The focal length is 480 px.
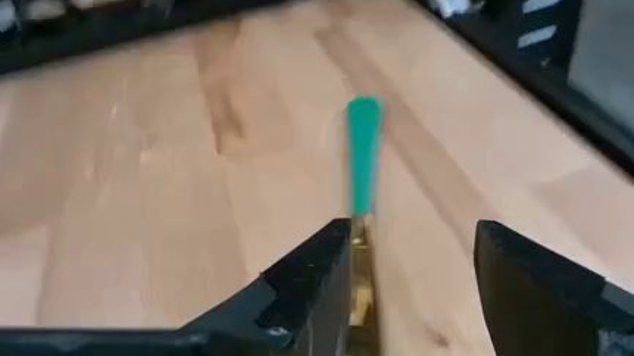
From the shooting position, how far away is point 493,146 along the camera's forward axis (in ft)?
0.817

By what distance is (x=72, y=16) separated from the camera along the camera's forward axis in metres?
0.428

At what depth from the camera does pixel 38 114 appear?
1.167 feet

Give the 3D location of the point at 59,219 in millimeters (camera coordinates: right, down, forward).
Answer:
(-137, 22, 266)

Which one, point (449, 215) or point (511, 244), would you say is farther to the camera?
point (449, 215)

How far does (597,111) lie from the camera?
0.249m

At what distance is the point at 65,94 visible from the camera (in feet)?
1.214

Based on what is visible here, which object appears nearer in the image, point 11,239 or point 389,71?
point 11,239

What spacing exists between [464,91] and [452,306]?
0.499 feet

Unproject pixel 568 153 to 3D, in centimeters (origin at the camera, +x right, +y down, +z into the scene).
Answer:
(13.0, -1.2, 23.6)

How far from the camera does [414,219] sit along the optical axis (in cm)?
22.2

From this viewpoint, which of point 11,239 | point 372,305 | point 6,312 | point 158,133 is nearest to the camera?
point 372,305

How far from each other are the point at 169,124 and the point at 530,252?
273 mm

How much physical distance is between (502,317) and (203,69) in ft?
1.054

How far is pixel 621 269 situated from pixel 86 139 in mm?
312

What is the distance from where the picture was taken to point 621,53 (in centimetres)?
164.9

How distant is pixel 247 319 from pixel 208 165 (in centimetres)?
22.3

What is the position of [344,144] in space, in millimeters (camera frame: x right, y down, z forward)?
(16, -19, 271)

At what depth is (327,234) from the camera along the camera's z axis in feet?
0.318

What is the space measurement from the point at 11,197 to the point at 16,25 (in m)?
0.199

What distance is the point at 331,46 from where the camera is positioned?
1.182ft

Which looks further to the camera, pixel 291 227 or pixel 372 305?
pixel 291 227

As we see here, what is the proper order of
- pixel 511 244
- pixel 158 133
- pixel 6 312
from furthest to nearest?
1. pixel 158 133
2. pixel 6 312
3. pixel 511 244
